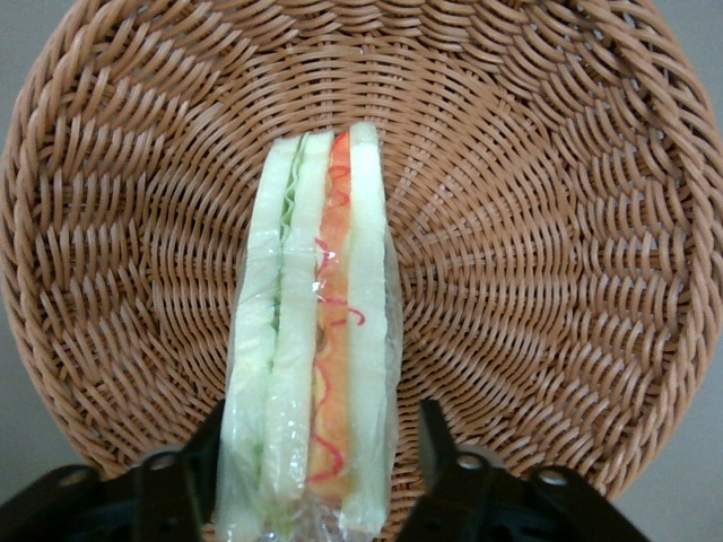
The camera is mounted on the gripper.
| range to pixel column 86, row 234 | 8 inches |
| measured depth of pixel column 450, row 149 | 8 inches |
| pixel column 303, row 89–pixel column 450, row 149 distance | 3 inches |
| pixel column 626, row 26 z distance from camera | 6 inches |
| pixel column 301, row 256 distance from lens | 6 inches |
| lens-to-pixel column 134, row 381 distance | 9 inches |
